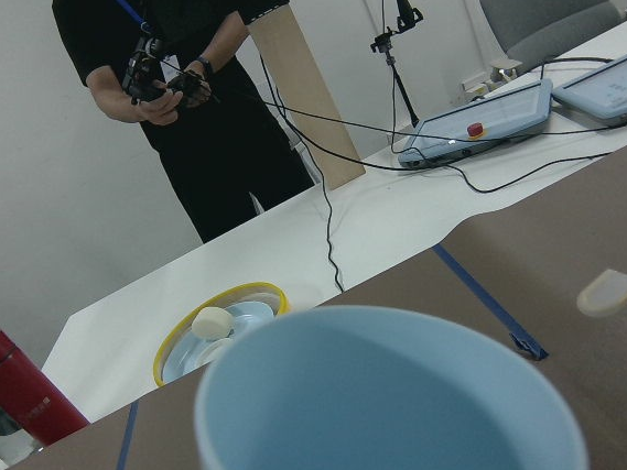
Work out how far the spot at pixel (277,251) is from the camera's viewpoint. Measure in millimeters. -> 1045mm
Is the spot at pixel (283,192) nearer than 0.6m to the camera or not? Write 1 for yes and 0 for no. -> 0
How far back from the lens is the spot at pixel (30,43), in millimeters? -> 2101mm
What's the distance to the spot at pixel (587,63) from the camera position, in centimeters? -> 111.4cm
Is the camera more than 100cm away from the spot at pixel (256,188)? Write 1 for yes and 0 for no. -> 1
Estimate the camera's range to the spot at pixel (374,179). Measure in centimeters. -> 112.0cm
